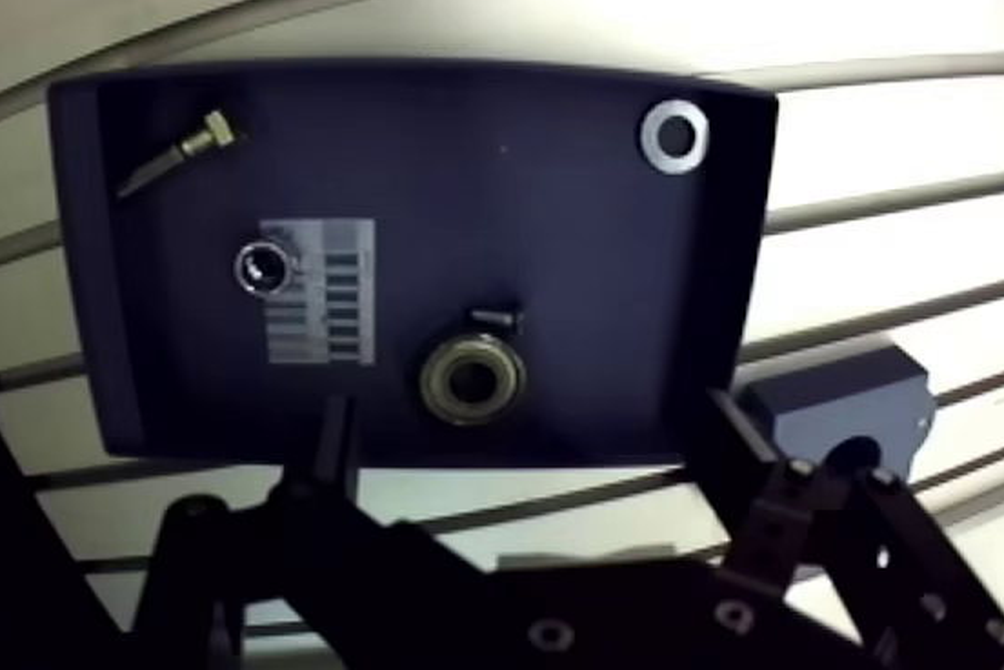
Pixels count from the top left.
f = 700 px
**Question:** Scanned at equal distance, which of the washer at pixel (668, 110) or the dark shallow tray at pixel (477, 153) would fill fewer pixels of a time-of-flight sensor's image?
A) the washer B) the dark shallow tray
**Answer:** A

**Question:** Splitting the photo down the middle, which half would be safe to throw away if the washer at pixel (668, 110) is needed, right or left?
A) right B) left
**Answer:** B

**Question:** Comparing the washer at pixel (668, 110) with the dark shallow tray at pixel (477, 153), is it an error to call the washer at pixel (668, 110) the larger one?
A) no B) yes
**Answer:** B

